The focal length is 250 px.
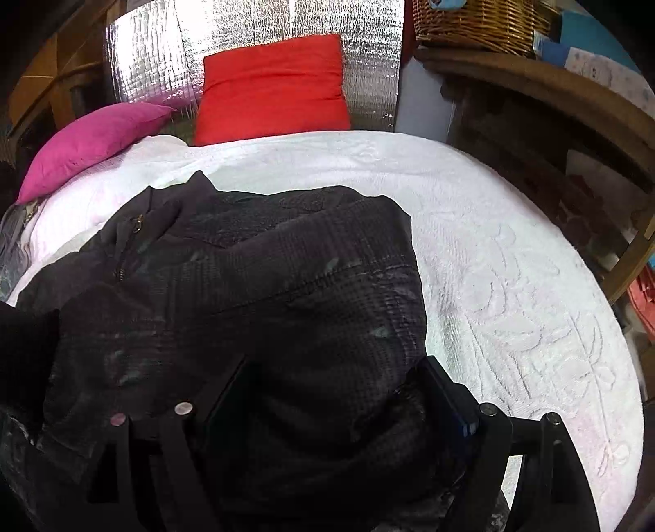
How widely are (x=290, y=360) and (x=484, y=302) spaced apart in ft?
0.51

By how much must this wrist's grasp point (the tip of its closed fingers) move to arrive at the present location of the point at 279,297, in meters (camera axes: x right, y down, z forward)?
(-0.030, -0.031, 0.007)

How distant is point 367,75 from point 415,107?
19.8cm

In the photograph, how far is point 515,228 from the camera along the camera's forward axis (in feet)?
0.81

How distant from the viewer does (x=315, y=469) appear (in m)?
0.09

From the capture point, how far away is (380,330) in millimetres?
117

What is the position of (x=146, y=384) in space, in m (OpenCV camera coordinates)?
(-0.112, 0.059, 0.113)

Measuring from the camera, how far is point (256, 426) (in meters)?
0.10

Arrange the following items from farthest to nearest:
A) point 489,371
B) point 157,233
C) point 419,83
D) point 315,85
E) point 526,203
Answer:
point 419,83 → point 315,85 → point 526,203 → point 157,233 → point 489,371

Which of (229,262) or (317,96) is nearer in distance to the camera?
(229,262)

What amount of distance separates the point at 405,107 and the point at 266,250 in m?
0.81

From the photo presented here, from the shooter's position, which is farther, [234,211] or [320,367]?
[234,211]

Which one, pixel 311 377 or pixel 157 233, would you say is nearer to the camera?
pixel 311 377

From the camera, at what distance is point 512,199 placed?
0.30 m

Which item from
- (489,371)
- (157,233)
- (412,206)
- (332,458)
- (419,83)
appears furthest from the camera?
(419,83)

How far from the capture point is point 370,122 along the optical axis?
696mm

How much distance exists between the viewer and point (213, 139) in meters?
0.47

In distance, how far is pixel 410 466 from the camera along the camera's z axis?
8.8 cm

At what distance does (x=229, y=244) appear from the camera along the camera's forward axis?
0.593 feet

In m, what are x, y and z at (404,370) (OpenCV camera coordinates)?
(0.033, 0.038, 0.109)

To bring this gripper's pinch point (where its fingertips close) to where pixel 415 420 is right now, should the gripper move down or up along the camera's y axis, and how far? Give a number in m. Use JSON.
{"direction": "down", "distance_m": 0.024}

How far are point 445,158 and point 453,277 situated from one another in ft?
1.04

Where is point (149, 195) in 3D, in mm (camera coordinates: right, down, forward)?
(-264, -133, 274)

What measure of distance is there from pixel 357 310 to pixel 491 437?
3.33 inches

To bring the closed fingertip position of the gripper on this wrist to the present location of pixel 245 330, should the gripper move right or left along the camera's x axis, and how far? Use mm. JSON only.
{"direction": "left", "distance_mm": 49}

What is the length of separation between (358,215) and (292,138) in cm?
37.2

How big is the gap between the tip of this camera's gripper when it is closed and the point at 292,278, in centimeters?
4.9
